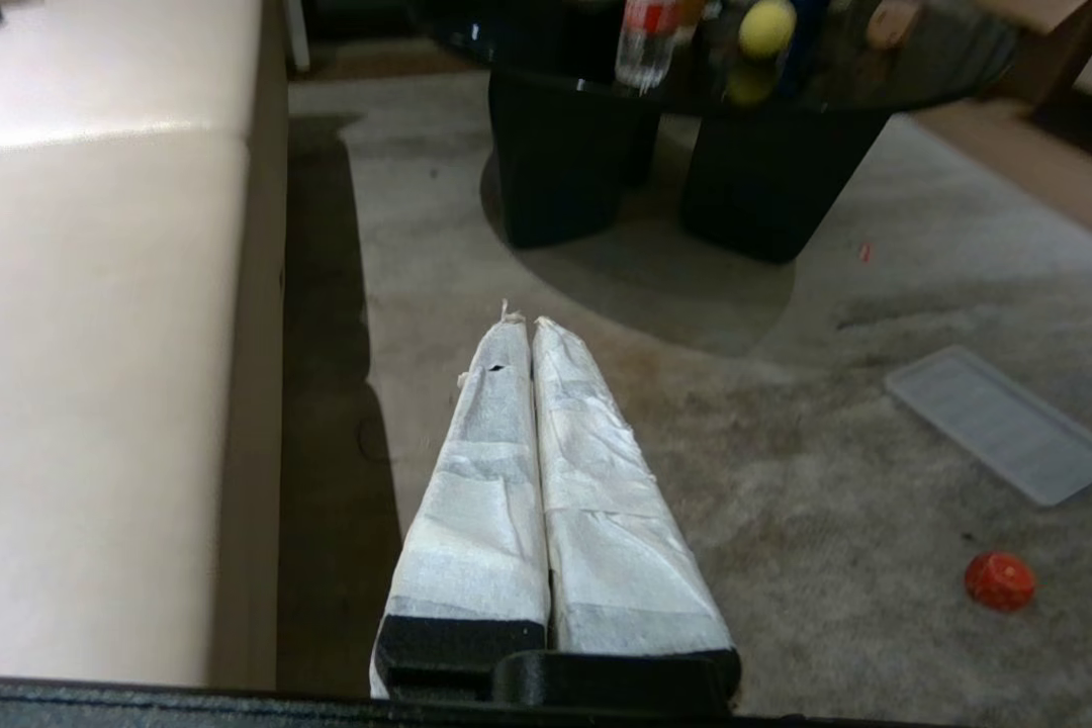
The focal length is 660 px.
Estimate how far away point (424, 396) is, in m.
1.033
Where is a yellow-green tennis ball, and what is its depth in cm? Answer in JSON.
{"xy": [777, 33], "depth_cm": 86.0}
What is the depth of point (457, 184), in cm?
150.4
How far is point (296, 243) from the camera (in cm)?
132.8
